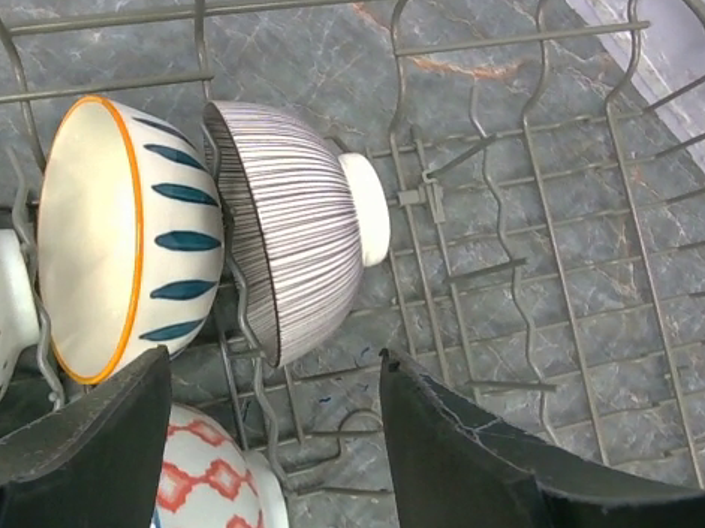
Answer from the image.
- What forward distance along the approach axis separates the fingertips from the striped bowl at pixel (x=306, y=207)?
- 7.1 centimeters
- The striped bowl at pixel (x=306, y=207) - right of the hand or not? Reply YES or NO.
- YES
